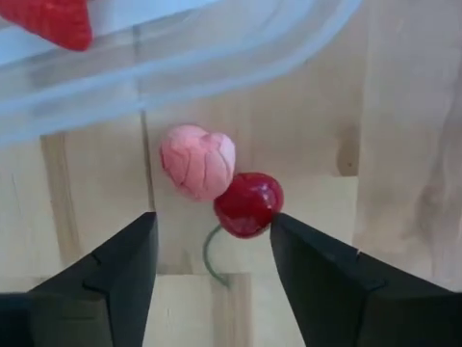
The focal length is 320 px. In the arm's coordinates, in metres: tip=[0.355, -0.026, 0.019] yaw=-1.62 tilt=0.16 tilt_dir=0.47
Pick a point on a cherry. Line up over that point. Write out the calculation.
Cherry: pixel (249, 204)
Spot straight below the gripper: (223, 215)
Gap right in the picture ≈ 0.010 m
Gap up in the picture ≈ 0.005 m
Picture right, in the arm's axes = (cos(yaw), sin(yaw)) = (cos(-1.62), sin(-1.62)) = (-0.049, -0.999)
Picture up, in the arm's axes = (-sin(yaw), cos(yaw)) = (0.999, -0.049)
Move = gap right × picture right + gap up × picture up = 0.010 × (-0.049, -0.999) + 0.005 × (0.999, -0.049) = (0.005, -0.010) m
Target = tip + move = (0.355, -0.026) + (0.005, -0.010) = (0.360, -0.036) m
Distance to move = √(0.005² + (-0.010)²) = 0.011 m
Lined up to begin with (within 0.02 m)? 0.011 < 0.02, so yes
